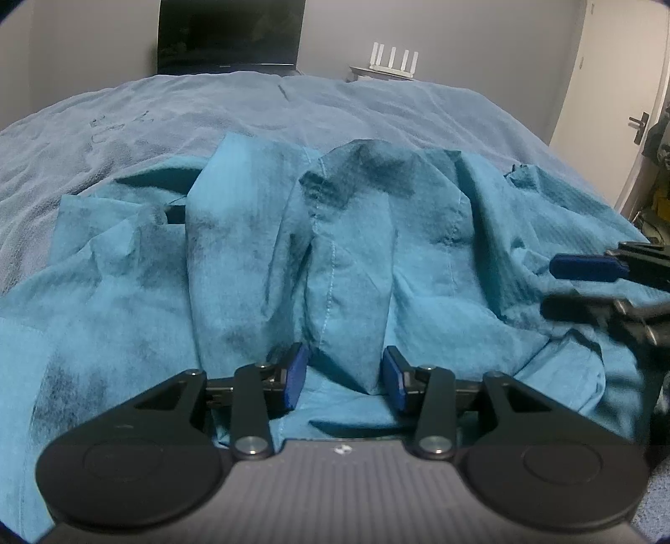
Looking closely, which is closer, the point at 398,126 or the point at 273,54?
the point at 398,126

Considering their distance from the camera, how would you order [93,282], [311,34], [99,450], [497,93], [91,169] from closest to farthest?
[99,450], [93,282], [91,169], [311,34], [497,93]

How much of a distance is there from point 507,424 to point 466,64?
2.23 meters

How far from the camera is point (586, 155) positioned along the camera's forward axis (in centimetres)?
176.6

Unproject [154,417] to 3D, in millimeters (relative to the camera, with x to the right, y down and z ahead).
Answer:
(-48, 35, 64)

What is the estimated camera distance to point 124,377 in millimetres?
136

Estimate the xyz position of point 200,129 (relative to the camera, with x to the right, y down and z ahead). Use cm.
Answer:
(-21.7, -23.2, 40.5)

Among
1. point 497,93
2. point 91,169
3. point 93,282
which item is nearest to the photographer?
point 93,282

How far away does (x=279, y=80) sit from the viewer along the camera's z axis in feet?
2.39

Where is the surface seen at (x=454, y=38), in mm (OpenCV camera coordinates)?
(704, -1524, 1442)

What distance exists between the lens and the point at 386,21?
132.9 centimetres

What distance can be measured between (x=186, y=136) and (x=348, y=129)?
0.821 feet

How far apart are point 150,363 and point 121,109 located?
666 millimetres

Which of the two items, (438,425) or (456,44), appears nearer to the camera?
(438,425)

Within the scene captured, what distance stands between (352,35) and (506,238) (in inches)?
69.71

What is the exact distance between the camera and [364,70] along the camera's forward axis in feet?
4.82

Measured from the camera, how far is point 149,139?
1.193ft

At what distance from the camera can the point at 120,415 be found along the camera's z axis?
6.1cm

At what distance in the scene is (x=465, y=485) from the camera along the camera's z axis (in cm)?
4.9

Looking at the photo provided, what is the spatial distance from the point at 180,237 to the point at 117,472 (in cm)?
17.3

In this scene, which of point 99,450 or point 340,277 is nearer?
point 99,450

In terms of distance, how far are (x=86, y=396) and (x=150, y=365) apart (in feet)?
0.15

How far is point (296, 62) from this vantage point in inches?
55.50
